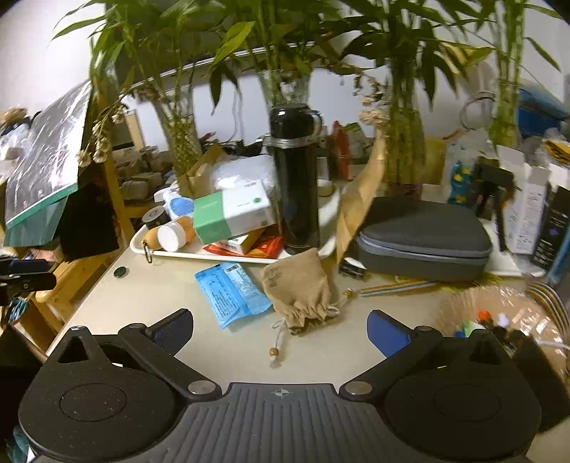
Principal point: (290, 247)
Q: What is the 3D position of the tan drawstring pouch relative to the camera, given as x, y, z in cm with axes x right, y up, z backward?
A: (2.3, -6.1, -39.1)
Q: Please provide the camera-relative position of the blue soft packet as an (x, y, z) triple in cm, using the convention x right, y up, z backward.
A: (-7.5, -6.5, -39.4)
